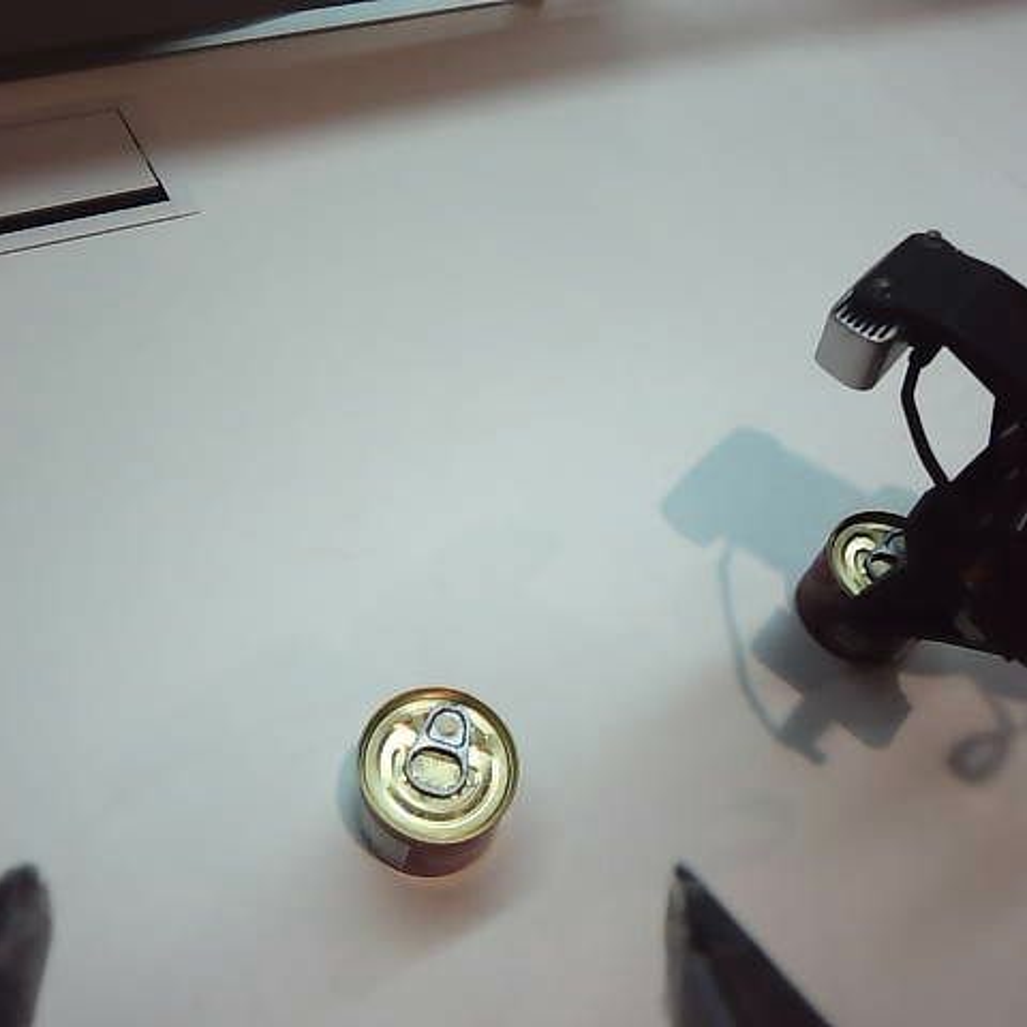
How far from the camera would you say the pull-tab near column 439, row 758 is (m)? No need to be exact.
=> About 0.33 m.
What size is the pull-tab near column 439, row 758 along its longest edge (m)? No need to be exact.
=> I'd guess 0.03 m.
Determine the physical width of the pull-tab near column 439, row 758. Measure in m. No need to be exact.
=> Roughly 0.02 m.
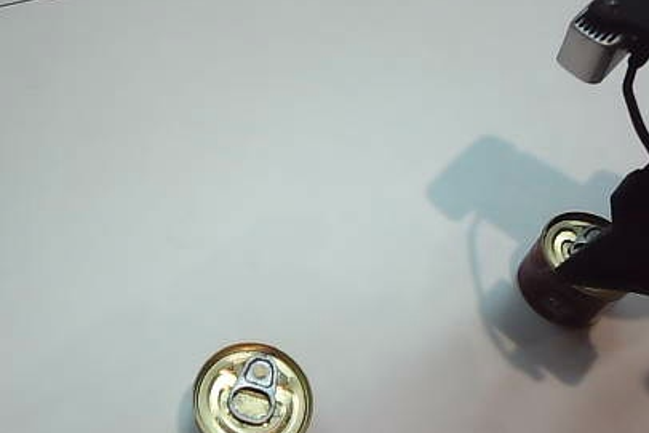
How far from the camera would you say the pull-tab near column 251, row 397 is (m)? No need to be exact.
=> About 0.33 m.
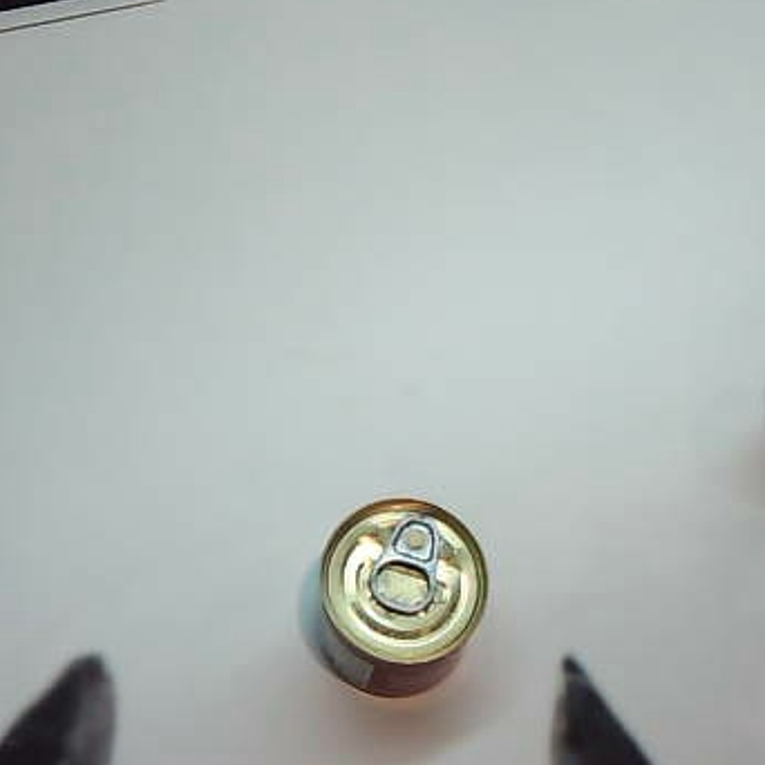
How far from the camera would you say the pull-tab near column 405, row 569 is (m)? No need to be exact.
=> About 0.32 m.
